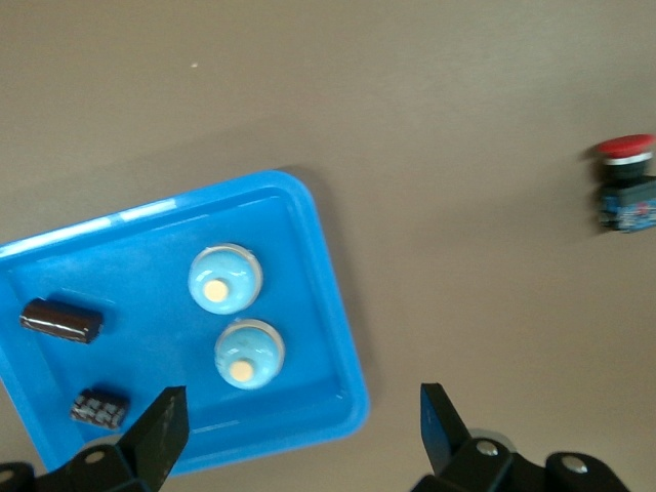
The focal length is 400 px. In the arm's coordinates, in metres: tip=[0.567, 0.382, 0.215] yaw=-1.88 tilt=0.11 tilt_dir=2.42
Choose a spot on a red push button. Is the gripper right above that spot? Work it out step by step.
Red push button: at (624, 185)
Spot straight below the gripper: (325, 270)
Error right in the image: about 0.255 m
Error up in the image: about 0.070 m
Image right, in the arm's axes = (cos(yaw), sin(yaw)) = (cos(-1.88), sin(-1.88)) = (-0.304, -0.953)
Image up, in the arm's axes = (-sin(yaw), cos(yaw)) = (0.953, -0.304)
Move = error right * image right + error up * image up = 0.255 * (-0.304, -0.953) + 0.070 * (0.953, -0.304) = (-0.011, -0.264) m
Goal = tip + move = (0.567, 0.382) + (-0.011, -0.264) = (0.556, 0.118) m
Distance to move = sqrt((-0.011)^2 + (-0.264)^2) = 0.264 m
Lined up (within 0.02 m)? 0.264 >= 0.02, so no
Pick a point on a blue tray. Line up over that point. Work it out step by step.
Blue tray: at (133, 265)
Spot straight below the gripper: (325, 270)
Error right in the image: about -0.183 m
Error up in the image: about -0.002 m
Image right, in the arm's axes = (cos(yaw), sin(yaw)) = (cos(-1.88), sin(-1.88)) = (-0.304, -0.953)
Image up, in the arm's axes = (-sin(yaw), cos(yaw)) = (0.953, -0.304)
Move = error right * image right + error up * image up = -0.183 * (-0.304, -0.953) + (-0.002) * (0.953, -0.304) = (0.054, 0.175) m
Goal = tip + move = (0.567, 0.382) + (0.054, 0.175) = (0.621, 0.557) m
Distance to move = sqrt(0.054^2 + 0.175^2) = 0.183 m
Lined up before the move (within 0.02 m)? 0.183 >= 0.02, so no
